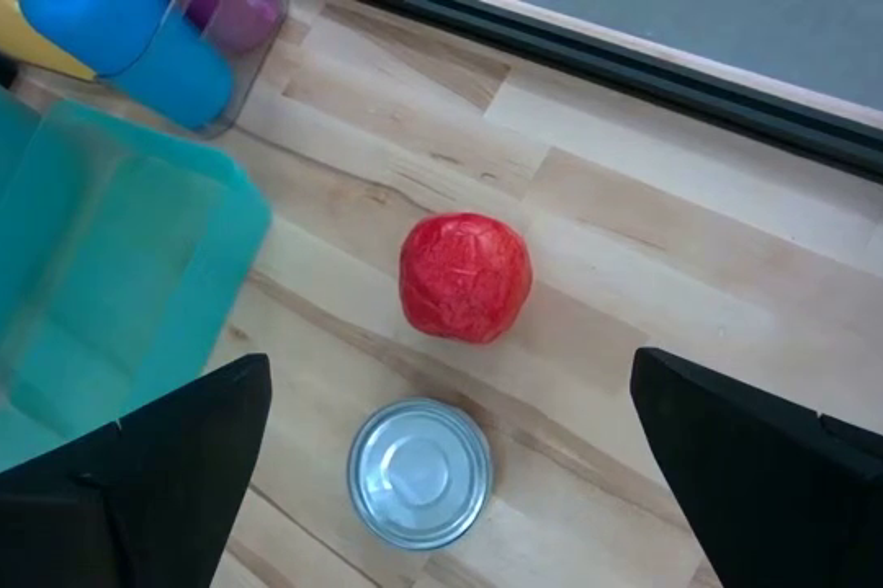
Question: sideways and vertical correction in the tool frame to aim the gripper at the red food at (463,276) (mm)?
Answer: right: 16 and down: 36

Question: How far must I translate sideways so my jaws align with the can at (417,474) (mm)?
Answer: left: 8

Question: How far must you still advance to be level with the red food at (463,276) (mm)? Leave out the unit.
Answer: 169

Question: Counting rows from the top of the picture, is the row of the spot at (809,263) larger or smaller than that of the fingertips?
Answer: smaller

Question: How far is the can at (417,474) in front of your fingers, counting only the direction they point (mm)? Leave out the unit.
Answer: 154

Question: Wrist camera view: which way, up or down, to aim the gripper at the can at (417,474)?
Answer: down

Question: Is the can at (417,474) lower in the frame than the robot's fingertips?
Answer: yes

